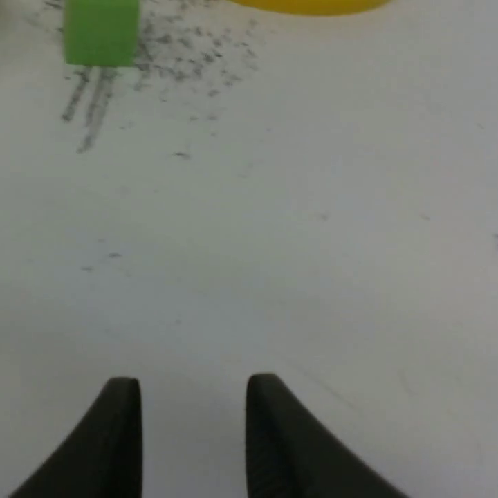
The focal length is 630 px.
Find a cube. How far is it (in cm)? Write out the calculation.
Position in the image: (108, 40)
Endpoints: (63, 33), (137, 33)
Span in pixels = 137 - 63 = 74 px
Physical span: about 3.7 cm
Distance = focal length * physical span / span in pixels = 630 * 3.7 / 74 = 31.5 cm
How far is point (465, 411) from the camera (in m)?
0.243
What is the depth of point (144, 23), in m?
0.360
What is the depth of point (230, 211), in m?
0.283
